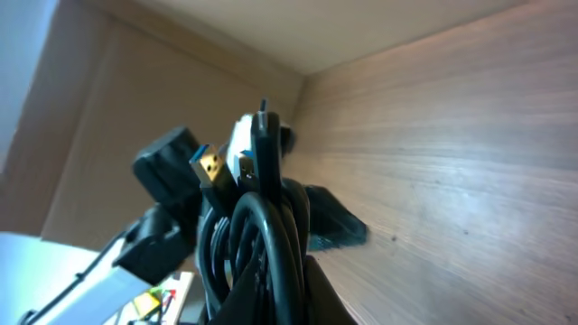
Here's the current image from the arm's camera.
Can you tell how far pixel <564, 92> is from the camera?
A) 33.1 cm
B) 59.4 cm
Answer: A
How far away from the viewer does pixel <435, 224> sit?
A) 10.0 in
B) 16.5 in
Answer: B
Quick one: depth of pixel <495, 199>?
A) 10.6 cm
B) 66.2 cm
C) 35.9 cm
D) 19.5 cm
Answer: C
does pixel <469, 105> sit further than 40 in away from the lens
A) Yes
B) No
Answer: B
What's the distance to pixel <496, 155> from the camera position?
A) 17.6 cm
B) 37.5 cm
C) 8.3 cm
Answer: B
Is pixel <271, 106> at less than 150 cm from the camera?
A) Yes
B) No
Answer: A
